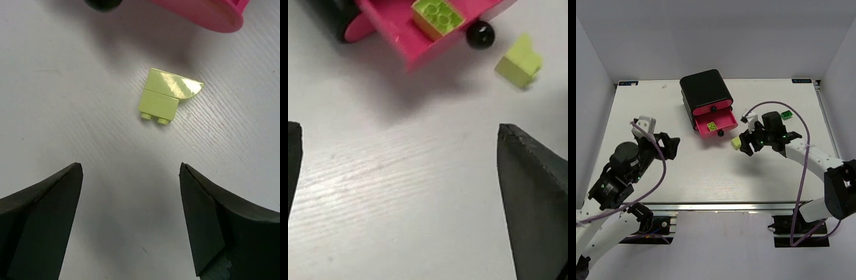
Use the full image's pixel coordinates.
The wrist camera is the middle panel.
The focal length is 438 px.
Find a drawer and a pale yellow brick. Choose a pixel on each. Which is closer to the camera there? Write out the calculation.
Drawer: at (402, 33), depth: about 43.6 cm
Pale yellow brick: at (519, 59), depth: about 49.8 cm
Depths: 43.6 < 49.8
Answer: drawer
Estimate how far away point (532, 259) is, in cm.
10.3
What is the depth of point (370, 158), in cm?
44.1
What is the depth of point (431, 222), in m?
0.423
